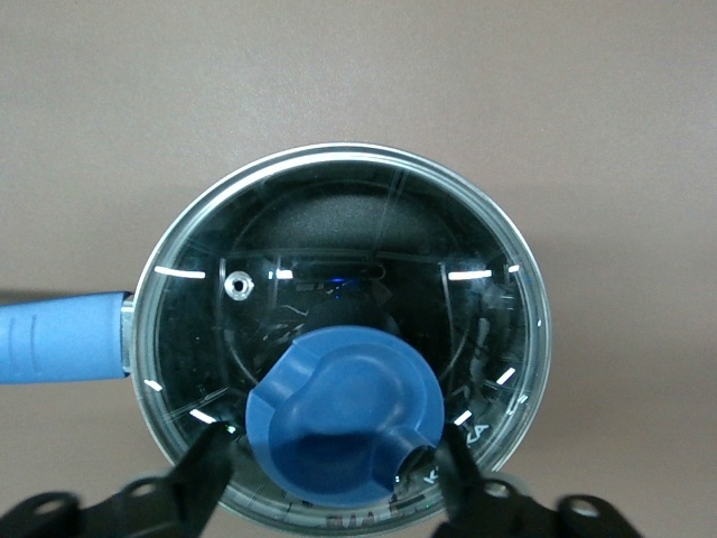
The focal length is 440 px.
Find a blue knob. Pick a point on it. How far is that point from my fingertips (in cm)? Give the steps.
Where the fingertips would meet: at (334, 438), depth: about 16.4 cm
Blue knob: at (342, 416), depth: about 13.6 cm
Ahead = object depth - fingertip depth = 13.6 - 16.4 = -2.8 cm
Right of the fingertips: about 0.4 cm
Down from the fingertips: about -1.8 cm
Straight-line distance = sqrt(ahead^2 + right^2 + down^2) = sqrt((-2.8)^2 + 0.4^2 + (-1.8)^2) = 3.4 cm
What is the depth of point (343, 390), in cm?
13.5
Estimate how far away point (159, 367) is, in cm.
17.6
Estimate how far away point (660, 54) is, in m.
0.245
